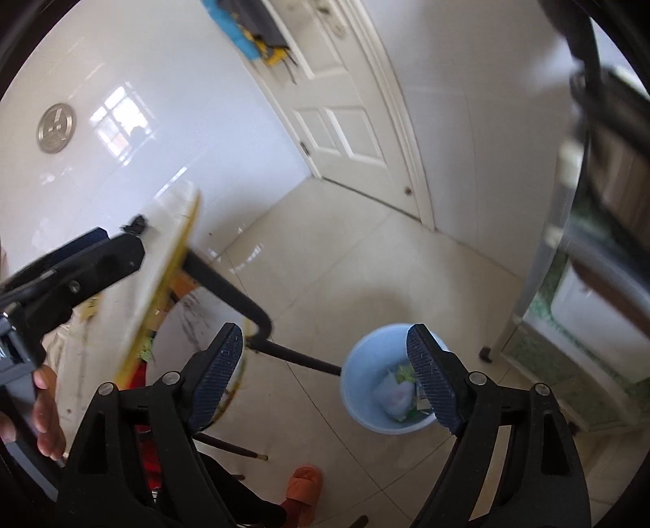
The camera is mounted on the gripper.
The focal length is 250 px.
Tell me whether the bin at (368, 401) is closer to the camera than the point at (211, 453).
Yes.
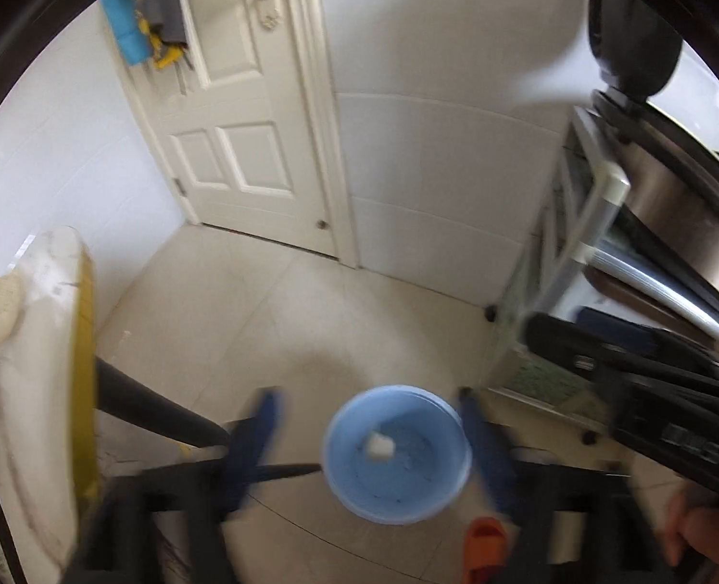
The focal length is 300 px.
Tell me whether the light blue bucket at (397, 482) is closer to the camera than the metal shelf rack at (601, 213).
No.
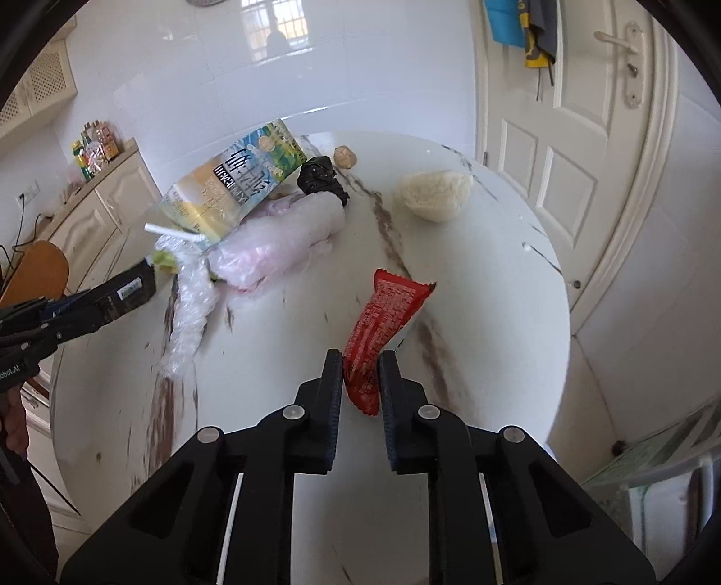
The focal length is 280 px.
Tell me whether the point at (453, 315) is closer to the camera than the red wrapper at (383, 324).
No.
